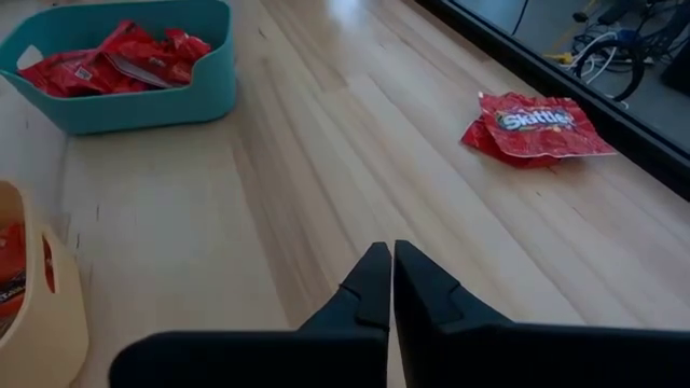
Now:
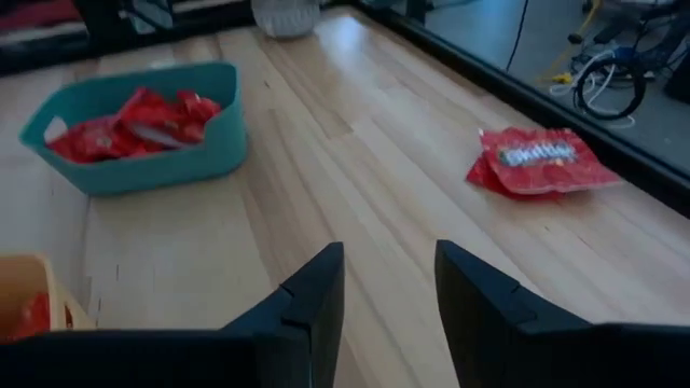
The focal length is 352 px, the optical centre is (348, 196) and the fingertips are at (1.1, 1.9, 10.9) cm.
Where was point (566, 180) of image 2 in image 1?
[562, 148]
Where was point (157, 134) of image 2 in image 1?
[142, 71]
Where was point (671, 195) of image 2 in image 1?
[660, 169]
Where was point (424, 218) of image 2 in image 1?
[418, 178]
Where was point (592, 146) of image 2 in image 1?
[590, 116]
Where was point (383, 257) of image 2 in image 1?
[374, 215]
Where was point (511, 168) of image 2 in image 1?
[508, 133]
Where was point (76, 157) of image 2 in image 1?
[52, 90]
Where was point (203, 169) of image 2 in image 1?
[190, 113]
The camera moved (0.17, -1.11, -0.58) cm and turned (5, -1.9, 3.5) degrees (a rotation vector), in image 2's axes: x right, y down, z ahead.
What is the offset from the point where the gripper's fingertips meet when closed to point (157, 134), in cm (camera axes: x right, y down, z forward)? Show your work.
In image 1: (142, 71)
Lens distortion: small
With the camera's turn undone = (142, 71) rotated by (-5, 1.9, -3.5) degrees = (156, 118)
Parallax in y = 118 - 134 = -16 px
Pixels from centre = 118 - 196 = -78 px
Depth = (focal length * move down - pixels from centre * move ahead) / parallax = (352 * (-1.11) - (-78) * (-0.58)) / (-16) = (-390.72 - 45.24) / (-16) = -435.96 / (-16) = 27.2 cm
Right of the camera = (x - centre x) * depth / focal length = (157 - 348) * 27.2 / 352 = -14.8 cm
Down from the camera = (y - centre y) * depth / focal length = (134 - 196) * 27.2 / 352 = -4.8 cm
Offset = (right, down, depth) - fingertips = (-14.8, -4.8, 27.2) - (1.1, 1.9, 10.9) = (-15.9, -6.7, 16.3) cm
Would closing now pinch that exact spot? no
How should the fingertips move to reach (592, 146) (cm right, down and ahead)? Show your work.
In image 1: (590, 116)
Lens distortion: small
With the camera's turn undone = (590, 116) rotated by (-5, 1.9, -3.5) degrees = (599, 131)
Parallax in y = 131 - 146 = -15 px
Pixels from centre = 131 - 196 = -65 px
Depth = (focal length * move down - pixels from centre * move ahead) / parallax = (352 * (-1.11) - (-65) * (-0.58)) / (-15) = (-390.72 - 37.7) / (-15) = -428.42 / (-15) = 28.6 cm
Right of the camera ~ 20.0 cm
Down from the camera ~ -4.1 cm
Offset = (right, down, depth) - fingertips = (20.0, -4.1, 28.6) - (1.1, 1.9, 10.9) = (18.9, -6.0, 17.7) cm
Would closing now pinch that exact spot? no
